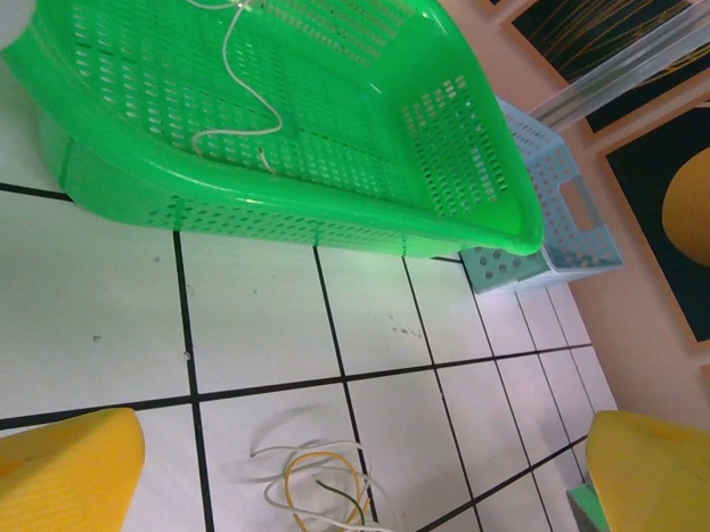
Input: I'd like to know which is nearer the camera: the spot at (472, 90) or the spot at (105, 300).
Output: the spot at (105, 300)
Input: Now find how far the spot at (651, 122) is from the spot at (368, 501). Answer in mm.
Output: Looks like 698 mm.
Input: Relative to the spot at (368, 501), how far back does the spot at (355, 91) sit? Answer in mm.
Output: Approximately 175 mm.
